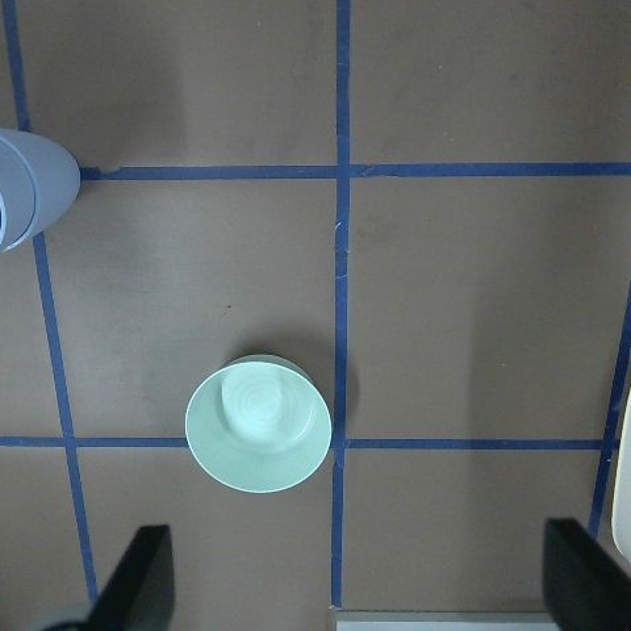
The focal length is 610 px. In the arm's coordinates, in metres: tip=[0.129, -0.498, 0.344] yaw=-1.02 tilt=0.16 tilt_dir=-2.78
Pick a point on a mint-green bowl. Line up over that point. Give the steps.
Mint-green bowl: at (258, 414)
Where the gripper would land: (338, 279)
Gap right in the image ≈ -0.071 m
Gap up in the image ≈ -0.121 m
Image right, in the arm's axes = (cos(yaw), sin(yaw)) = (cos(-1.02), sin(-1.02)) = (0.523, -0.852)
Image up, in the arm's axes = (-sin(yaw), cos(yaw)) = (0.852, 0.523)
Move = gap right * image right + gap up * image up = -0.071 * (0.523, -0.852) + (-0.121) * (0.852, 0.523) = (-0.140, -0.003) m
Goal = tip + move = (0.129, -0.498) + (-0.140, -0.003) = (-0.011, -0.501) m
Length of the move = sqrt((-0.140)^2 + (-0.003)^2) = 0.140 m
Lined up already (within 0.02 m)? 0.140 >= 0.02, so no
